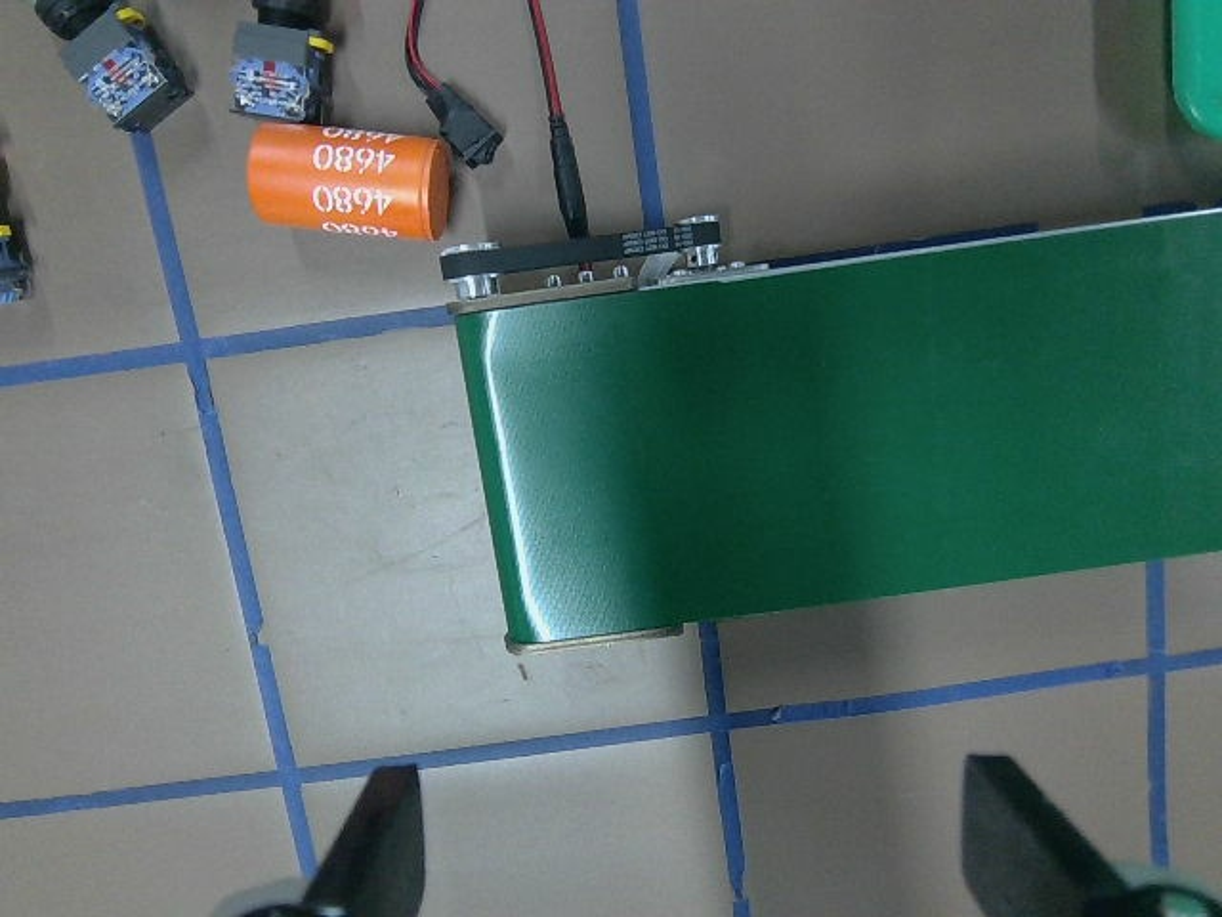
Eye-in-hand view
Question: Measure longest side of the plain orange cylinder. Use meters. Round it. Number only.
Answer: 0.09

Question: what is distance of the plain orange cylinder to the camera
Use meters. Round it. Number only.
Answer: 0.39

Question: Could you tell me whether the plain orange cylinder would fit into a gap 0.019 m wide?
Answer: no

